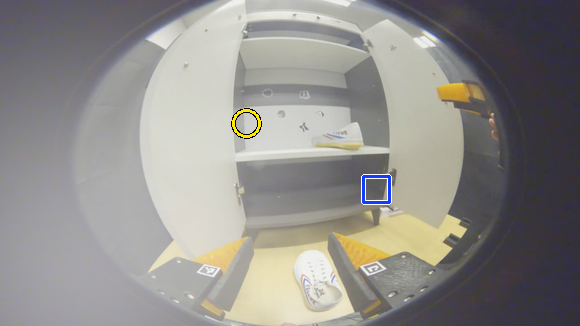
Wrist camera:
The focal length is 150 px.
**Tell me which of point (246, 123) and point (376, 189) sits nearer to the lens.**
Point (376, 189).

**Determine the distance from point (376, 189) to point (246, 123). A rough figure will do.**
Around 26 inches.

